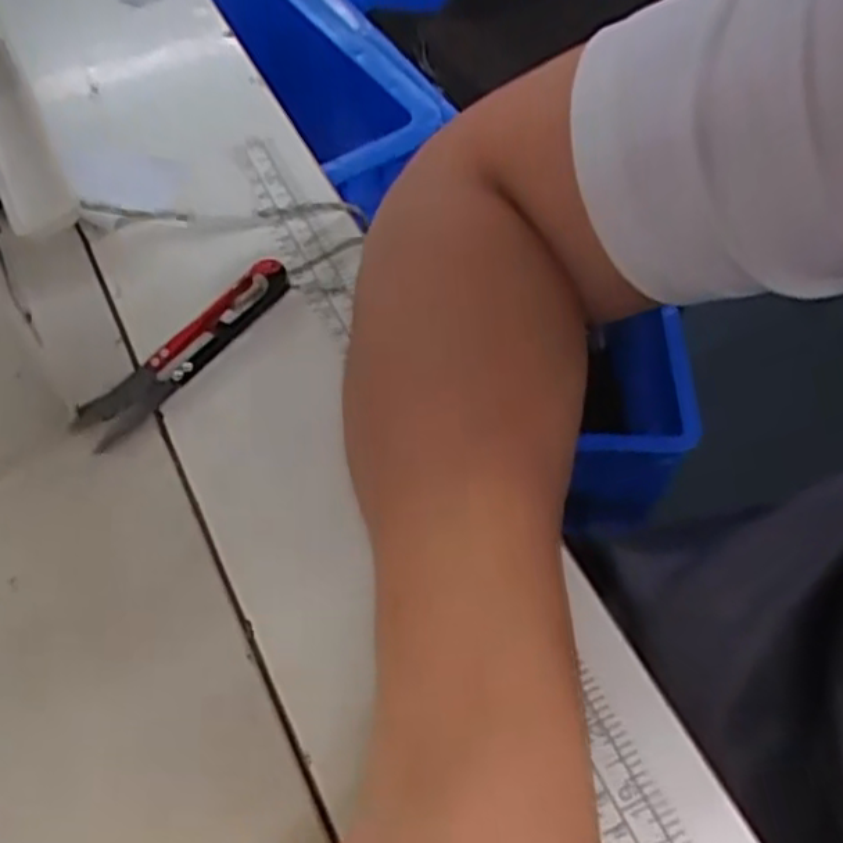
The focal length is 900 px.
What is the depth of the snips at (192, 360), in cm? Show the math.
Opposite edges: (80, 431), (284, 266)
Real size: about 10.3 cm
Size in pixels = sqrt((284 - 80)^2 + (431 - 266)^2) = 262 px
Distance = focal length * real size / size in pixels = 900 * 10.3 / 262 = 35.4 cm
